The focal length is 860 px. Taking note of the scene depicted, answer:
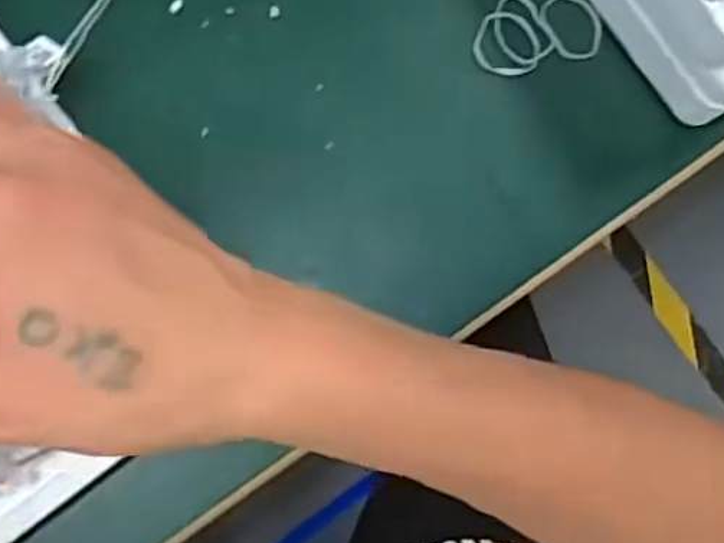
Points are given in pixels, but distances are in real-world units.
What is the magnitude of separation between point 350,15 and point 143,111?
0.100 meters

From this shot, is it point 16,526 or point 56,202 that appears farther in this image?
point 16,526

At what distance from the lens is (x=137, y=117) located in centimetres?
37.5

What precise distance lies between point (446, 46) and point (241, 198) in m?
0.115

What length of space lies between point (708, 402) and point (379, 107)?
2.807 ft

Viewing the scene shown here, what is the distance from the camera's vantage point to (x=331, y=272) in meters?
0.386

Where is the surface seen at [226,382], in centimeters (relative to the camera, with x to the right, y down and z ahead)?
(-3.6, 2.9, 22.9)

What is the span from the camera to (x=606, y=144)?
0.398 metres

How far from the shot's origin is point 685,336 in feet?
3.624

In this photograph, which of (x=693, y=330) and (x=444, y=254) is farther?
(x=693, y=330)

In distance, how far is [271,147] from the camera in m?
0.382

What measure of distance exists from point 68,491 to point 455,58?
0.246m

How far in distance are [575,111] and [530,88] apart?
0.024 m

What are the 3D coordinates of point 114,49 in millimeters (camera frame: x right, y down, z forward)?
(-106, -95, 376)

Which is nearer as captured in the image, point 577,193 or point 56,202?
point 56,202

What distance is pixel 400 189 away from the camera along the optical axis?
0.392m

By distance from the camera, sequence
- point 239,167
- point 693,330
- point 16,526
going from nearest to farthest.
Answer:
1. point 16,526
2. point 239,167
3. point 693,330

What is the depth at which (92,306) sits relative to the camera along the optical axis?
215mm

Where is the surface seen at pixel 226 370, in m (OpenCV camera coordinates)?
(-0.035, 0.026, 0.229)

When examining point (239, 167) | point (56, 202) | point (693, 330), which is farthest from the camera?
point (693, 330)

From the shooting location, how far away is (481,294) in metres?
0.401

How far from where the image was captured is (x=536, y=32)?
15.28 inches
